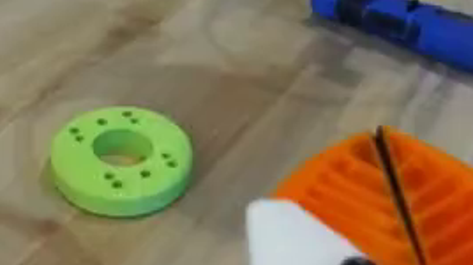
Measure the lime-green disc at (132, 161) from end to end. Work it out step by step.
Real size ≈ 8.5 cm
Endpoints: (52, 161), (191, 161)
Apparent size = 191 - 52 = 139 px
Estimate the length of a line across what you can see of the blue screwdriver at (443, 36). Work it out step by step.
Real size ≈ 4.1 cm
Endpoints: (437, 59), (450, 12)
Apparent size = √((450 - 437)² + (59 - 12)²) = 49 px
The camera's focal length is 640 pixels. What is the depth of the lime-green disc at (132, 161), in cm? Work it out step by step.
Depth = focal length · real size / apparent size = 640 · 8.5 / 139 = 39.1 cm
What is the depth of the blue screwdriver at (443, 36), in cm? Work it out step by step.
Depth = focal length · real size / apparent size = 640 · 4.1 / 49 = 53.6 cm
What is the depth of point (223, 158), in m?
0.436
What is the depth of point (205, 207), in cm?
39.8
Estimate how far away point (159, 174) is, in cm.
39.0
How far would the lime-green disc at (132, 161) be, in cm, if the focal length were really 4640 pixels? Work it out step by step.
Depth = focal length · real size / apparent size = 4640 · 8.5 / 139 = 283.7 cm
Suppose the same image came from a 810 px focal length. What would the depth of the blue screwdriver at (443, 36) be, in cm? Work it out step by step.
Depth = focal length · real size / apparent size = 810 · 4.1 / 49 = 67.8 cm
